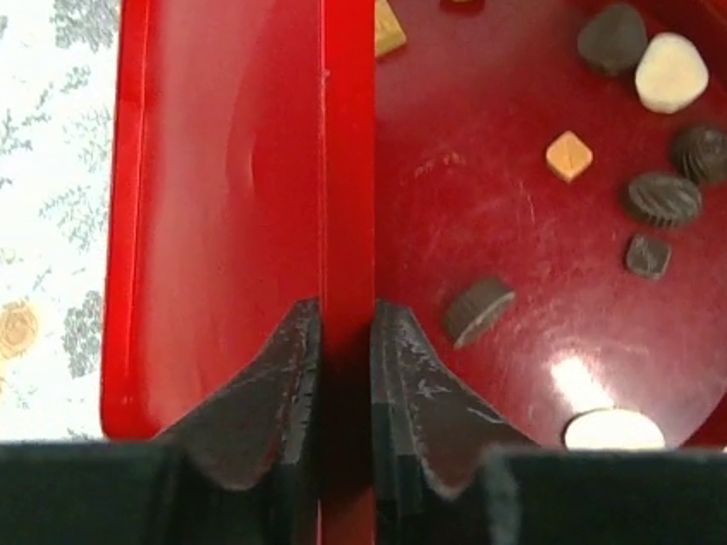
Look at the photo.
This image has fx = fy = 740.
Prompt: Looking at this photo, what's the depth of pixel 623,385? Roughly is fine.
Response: 34 cm

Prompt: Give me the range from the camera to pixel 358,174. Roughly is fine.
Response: 12 cm

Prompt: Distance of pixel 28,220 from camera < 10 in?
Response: no

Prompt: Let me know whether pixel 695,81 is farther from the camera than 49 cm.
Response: no

